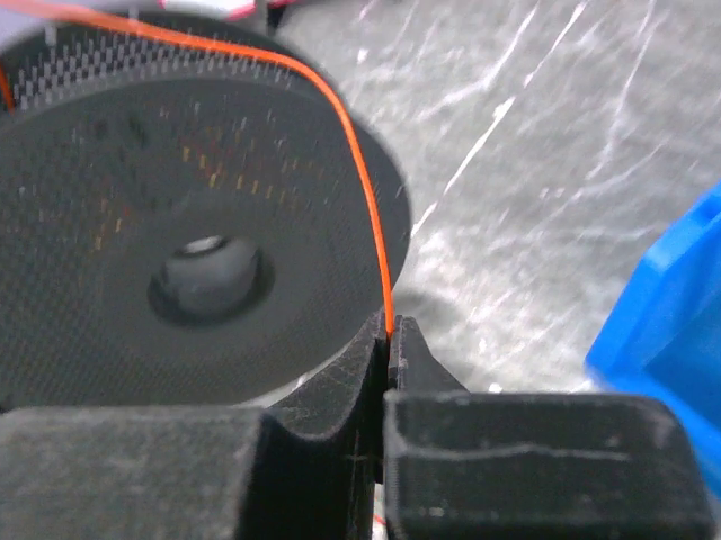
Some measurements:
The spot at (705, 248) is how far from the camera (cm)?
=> 18.6 cm
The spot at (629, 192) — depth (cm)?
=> 30.9 cm
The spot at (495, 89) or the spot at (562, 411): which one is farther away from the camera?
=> the spot at (495, 89)
